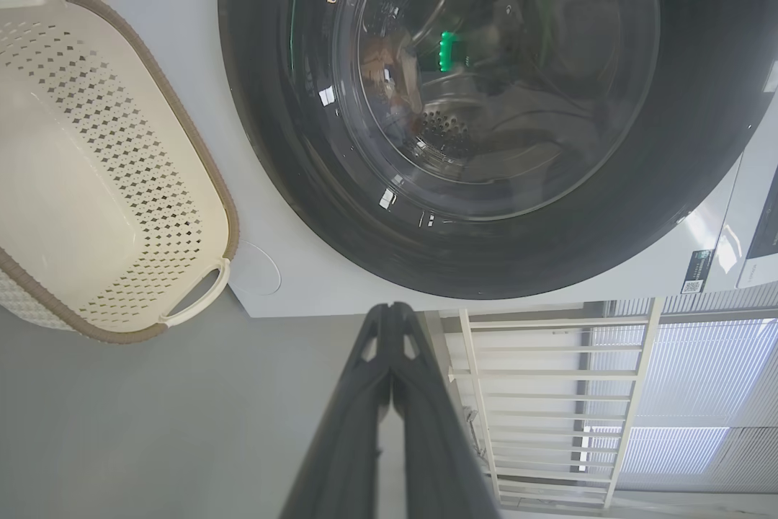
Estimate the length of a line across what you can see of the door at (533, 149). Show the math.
Real span ≈ 44.7 cm
Opposite edges: (254, 149), (742, 149)
Span in pixels = 742 − 254 = 488 px
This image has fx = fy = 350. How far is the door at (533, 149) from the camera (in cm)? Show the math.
Depth = focal length × real span / span in pixels = 350 × 44.7 / 488 = 32.1 cm
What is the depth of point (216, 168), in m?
0.407
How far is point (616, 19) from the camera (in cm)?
29.2
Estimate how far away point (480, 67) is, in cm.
35.3
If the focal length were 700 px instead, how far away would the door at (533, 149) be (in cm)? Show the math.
Depth = focal length × real span / span in pixels = 700 × 44.7 / 488 = 64.1 cm
